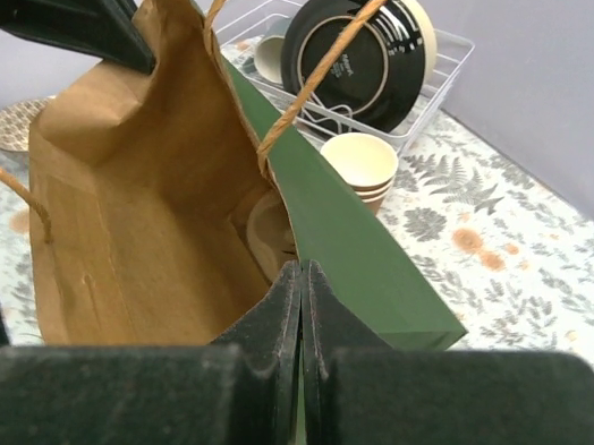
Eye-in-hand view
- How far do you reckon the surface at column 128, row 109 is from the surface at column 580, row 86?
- roughly 58.8 cm
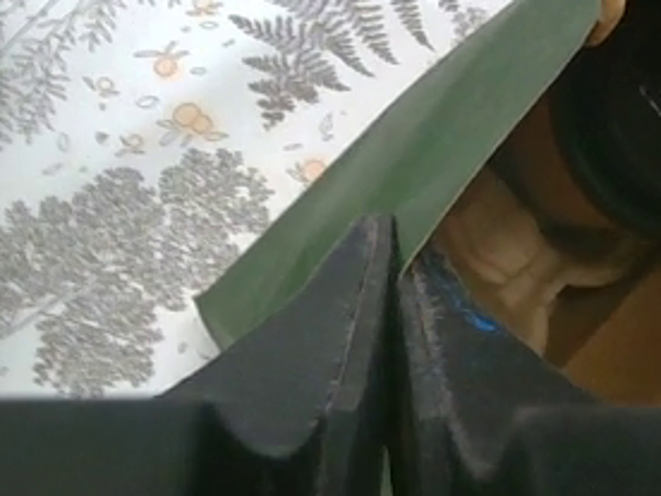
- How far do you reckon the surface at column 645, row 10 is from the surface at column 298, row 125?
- roughly 16.9 cm
